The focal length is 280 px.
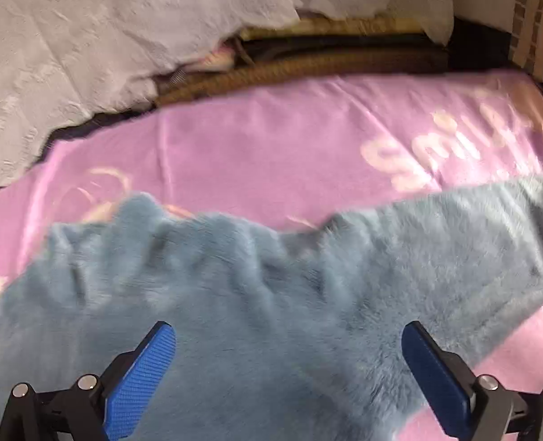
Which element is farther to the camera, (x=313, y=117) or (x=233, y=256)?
(x=313, y=117)

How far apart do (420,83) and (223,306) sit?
1.274 ft

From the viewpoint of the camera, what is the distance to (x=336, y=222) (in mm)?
179

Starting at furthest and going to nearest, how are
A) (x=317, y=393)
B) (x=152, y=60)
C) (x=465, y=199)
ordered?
(x=152, y=60) → (x=465, y=199) → (x=317, y=393)

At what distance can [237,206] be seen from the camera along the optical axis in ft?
0.78

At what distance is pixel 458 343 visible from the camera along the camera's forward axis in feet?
0.39

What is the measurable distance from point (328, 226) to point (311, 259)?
0.03 meters

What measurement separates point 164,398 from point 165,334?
0.05 m

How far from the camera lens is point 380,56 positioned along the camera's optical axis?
0.51m

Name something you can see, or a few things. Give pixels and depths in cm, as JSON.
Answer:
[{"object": "blue fleece zip jacket", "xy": [273, 321], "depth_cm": 14.4}, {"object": "purple blanket", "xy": [291, 151], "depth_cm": 26.3}]

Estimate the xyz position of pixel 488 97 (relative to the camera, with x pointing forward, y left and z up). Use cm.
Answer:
(28.5, -31.4, 19.4)

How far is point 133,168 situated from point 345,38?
49.0 cm

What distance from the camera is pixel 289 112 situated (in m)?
0.30

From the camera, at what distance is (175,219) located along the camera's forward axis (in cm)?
21.3

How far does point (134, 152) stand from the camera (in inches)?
12.24

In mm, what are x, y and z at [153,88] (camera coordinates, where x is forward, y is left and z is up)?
(474, 237, 268)

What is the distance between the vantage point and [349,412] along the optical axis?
100 millimetres

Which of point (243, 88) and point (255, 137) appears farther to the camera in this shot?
point (243, 88)
